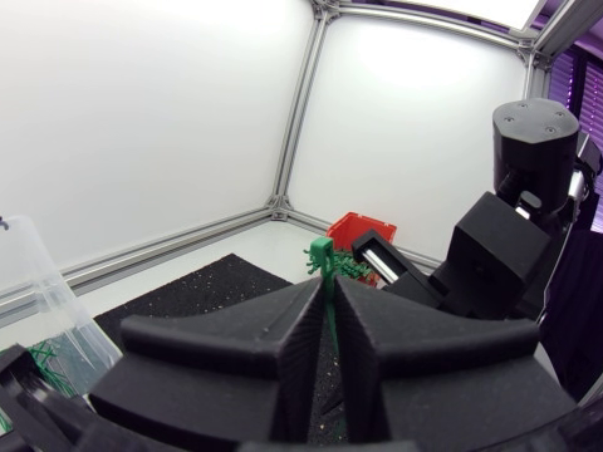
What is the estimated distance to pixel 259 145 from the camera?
0.82m

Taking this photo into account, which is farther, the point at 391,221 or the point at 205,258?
the point at 391,221

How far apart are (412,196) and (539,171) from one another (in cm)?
74.5

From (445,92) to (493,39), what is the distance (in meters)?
0.25

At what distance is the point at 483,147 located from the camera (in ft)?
2.27

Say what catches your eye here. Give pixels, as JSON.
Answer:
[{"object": "red box", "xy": [359, 231]}]

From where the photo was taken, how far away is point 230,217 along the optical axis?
802 millimetres

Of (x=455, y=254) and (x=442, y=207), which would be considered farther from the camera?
(x=442, y=207)

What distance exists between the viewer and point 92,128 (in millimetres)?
362

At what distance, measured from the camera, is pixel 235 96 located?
2.141ft

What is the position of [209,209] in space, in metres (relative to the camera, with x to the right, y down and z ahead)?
(-0.244, -0.042, 0.724)

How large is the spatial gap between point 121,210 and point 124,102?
0.20 meters

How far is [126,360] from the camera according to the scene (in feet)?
0.13

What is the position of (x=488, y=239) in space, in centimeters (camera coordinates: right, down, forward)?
(7.7, 0.7, 10.1)

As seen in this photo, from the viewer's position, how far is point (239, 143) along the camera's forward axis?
0.74 meters

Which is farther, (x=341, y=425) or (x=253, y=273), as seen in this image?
(x=253, y=273)

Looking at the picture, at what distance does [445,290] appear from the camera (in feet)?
0.45

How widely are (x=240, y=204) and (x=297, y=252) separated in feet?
0.77
